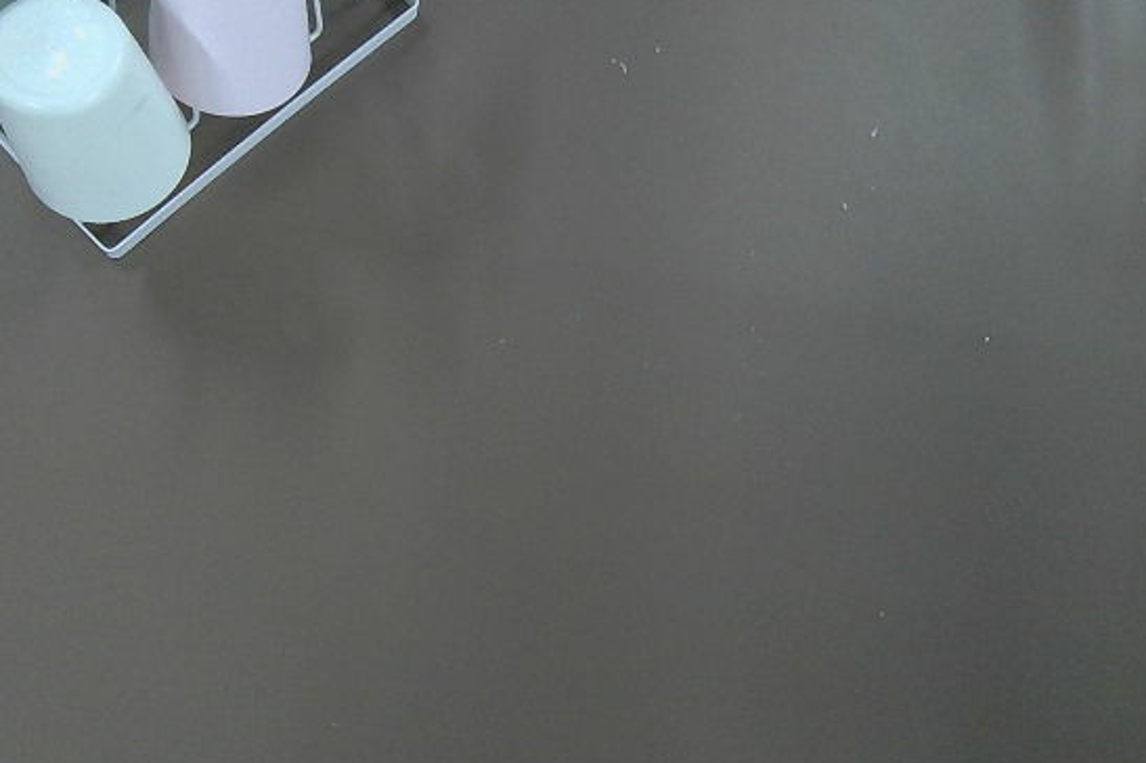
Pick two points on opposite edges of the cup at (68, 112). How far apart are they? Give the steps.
Real span ≈ 6.5 cm
Endpoints: (9, 142), (151, 71)
Span in the image = √((151 - 9)² + (142 - 71)²) = 159 px
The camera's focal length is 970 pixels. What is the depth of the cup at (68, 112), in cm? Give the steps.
Depth = focal length · real span / span in the image = 970 · 6.5 / 159 = 39.7 cm
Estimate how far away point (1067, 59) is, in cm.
64.8
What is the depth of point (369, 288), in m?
0.544
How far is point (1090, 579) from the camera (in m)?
0.570
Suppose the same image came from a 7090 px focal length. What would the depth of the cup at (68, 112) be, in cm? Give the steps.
Depth = focal length · real span / span in the image = 7090 · 6.5 / 159 = 289.8 cm
